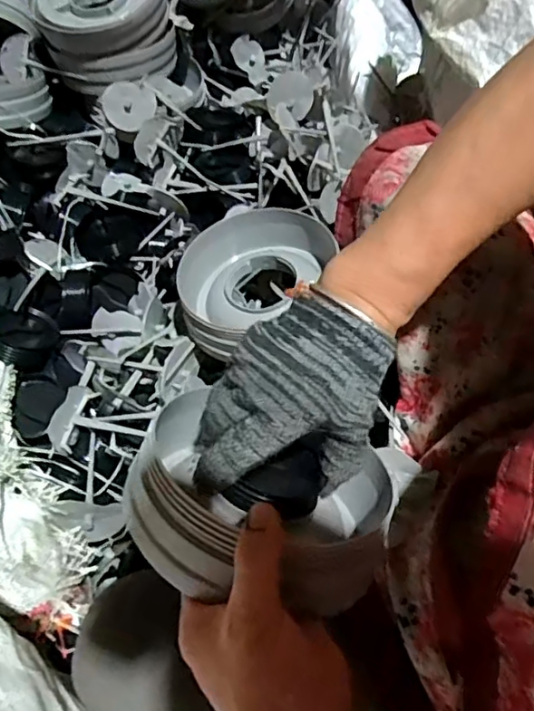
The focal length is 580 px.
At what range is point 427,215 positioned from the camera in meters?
0.322

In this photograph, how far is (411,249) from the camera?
0.326 m

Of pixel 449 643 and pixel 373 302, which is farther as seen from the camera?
pixel 449 643

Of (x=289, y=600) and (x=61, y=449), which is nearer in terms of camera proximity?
(x=289, y=600)

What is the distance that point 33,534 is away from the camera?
18.73 inches

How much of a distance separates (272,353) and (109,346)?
1.182 feet

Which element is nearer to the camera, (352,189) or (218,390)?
(218,390)

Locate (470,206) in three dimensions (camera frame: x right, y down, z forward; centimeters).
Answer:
(11.3, -8.3, 32.0)

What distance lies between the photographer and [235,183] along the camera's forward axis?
711 mm

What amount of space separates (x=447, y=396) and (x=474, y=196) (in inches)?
8.59

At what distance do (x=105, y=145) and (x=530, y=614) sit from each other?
2.248ft

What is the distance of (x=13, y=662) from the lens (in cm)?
35.2

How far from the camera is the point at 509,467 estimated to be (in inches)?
11.61

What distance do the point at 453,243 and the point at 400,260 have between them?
0.105 feet

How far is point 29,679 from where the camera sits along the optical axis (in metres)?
0.353

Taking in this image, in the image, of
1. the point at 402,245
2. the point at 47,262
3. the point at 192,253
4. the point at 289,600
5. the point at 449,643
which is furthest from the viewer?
the point at 47,262

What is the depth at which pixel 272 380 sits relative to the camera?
0.318 m

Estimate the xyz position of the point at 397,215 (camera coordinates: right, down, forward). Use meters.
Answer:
(0.075, -0.081, 0.331)

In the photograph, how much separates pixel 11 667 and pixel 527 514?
301mm

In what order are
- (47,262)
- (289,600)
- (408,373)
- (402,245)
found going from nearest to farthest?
(289,600)
(402,245)
(408,373)
(47,262)

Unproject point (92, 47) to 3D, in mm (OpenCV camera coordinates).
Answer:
(-214, -377, 709)

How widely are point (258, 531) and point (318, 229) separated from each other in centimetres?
36.8

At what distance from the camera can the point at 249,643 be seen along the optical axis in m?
0.258
